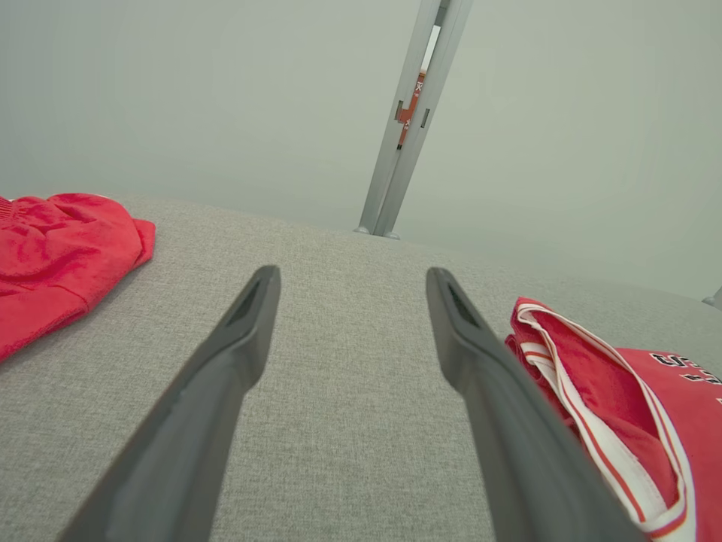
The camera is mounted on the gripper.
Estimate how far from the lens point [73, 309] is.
around 8.6 in
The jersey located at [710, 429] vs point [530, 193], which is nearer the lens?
the jersey located at [710, 429]
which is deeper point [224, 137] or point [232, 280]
point [224, 137]
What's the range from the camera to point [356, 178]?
around 28.8 in
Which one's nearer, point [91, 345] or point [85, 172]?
point [91, 345]
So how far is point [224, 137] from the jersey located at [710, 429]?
around 28.6 in
